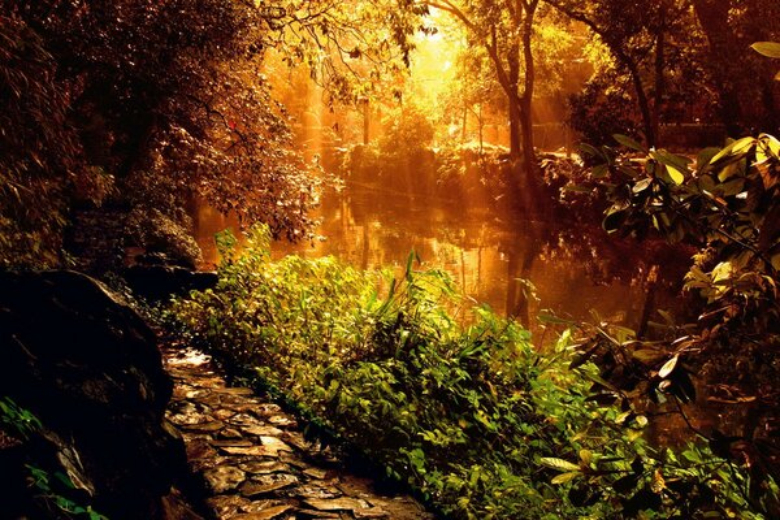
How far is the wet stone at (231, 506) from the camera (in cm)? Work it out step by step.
Endpoints: (208, 502), (249, 502)
Real size ≈ 31.1 cm
Apparent size = 249 − 208 = 41 px
Focal length ≈ 590 px
Depth = focal length × real size ÷ apparent size = 590 × 31.1 ÷ 41 = 447.5 cm
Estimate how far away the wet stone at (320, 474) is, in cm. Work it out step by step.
Endpoints: (303, 470), (334, 477)
Real size ≈ 27.4 cm
Apparent size = √((334 − 303)² + (477 − 470)²) = 32 px
Depth = focal length × real size ÷ apparent size = 590 × 27.4 ÷ 32 = 505.2 cm
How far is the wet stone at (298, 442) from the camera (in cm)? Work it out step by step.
Endpoints: (285, 431), (308, 450)
Real size ≈ 27.9 cm
Apparent size = √((308 − 285)² + (450 − 431)²) = 30 px
Depth = focal length × real size ÷ apparent size = 590 × 27.9 ÷ 30 = 548.7 cm
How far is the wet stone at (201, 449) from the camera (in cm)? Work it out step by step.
Endpoints: (186, 450), (216, 450)
Real size ≈ 26.7 cm
Apparent size = 216 − 186 = 30 px
Depth = focal length × real size ÷ apparent size = 590 × 26.7 ÷ 30 = 525.1 cm
